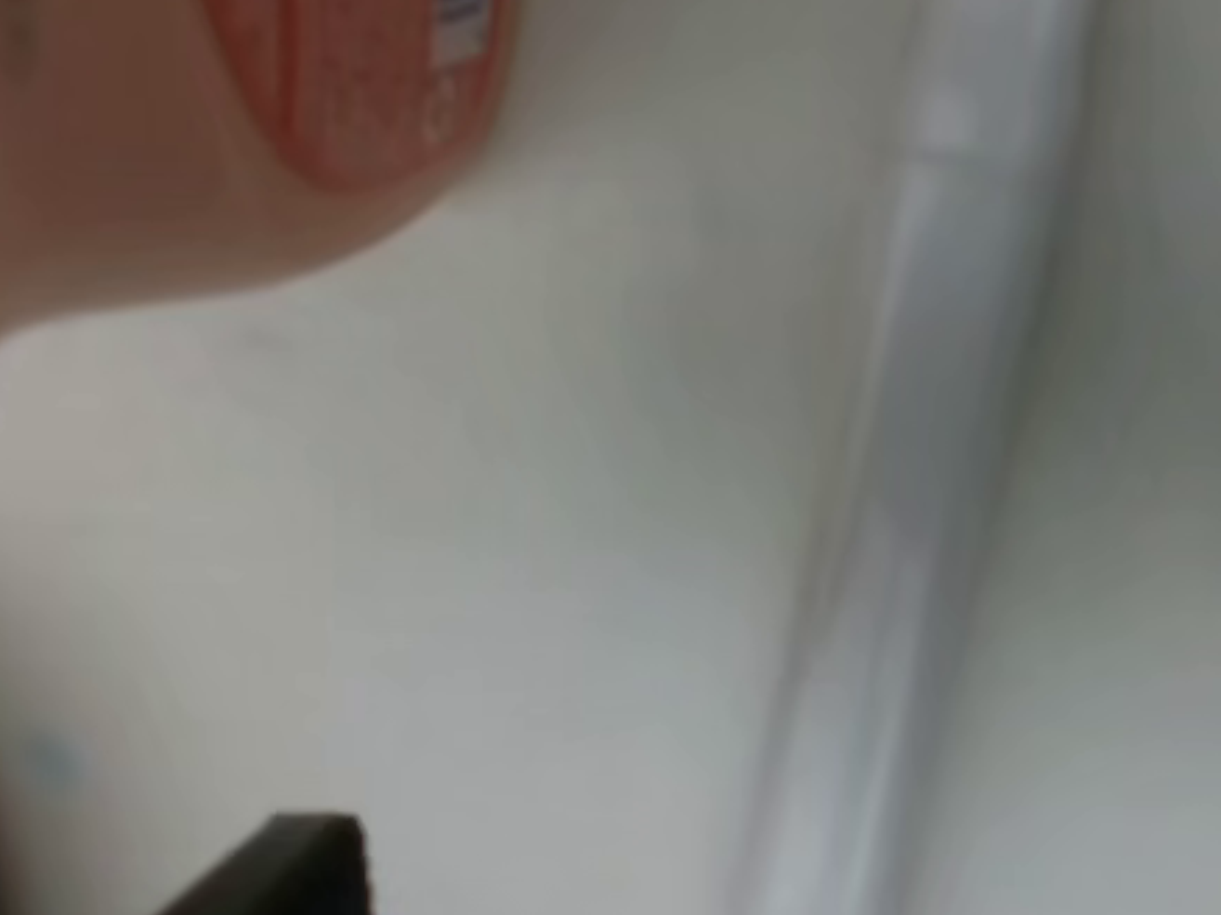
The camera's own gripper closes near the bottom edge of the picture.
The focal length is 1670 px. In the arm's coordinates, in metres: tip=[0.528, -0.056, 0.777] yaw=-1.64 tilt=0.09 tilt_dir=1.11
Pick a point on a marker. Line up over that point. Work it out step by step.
Marker: at (938, 428)
Spot straight below the gripper: (899, 583)
Gap right in the image ~ 0.003 m
Gap up in the image ~ 0.017 m
Image right, in the arm's axes = (cos(yaw), sin(yaw)) = (cos(-1.64), sin(-1.64)) = (-0.069, -0.998)
Image up, in the arm's axes = (-sin(yaw), cos(yaw)) = (0.998, -0.069)
Move = gap right * image right + gap up * image up = 0.003 * (-0.069, -0.998) + 0.017 * (0.998, -0.069) = (0.017, -0.004) m
Goal = tip + move = (0.528, -0.056) + (0.017, -0.004) = (0.545, -0.060) m
Distance to move = sqrt(0.017**2 + (-0.004)**2) = 0.017 m
Lined up to begin with (within 0.02 m)? 0.017 < 0.02, so yes
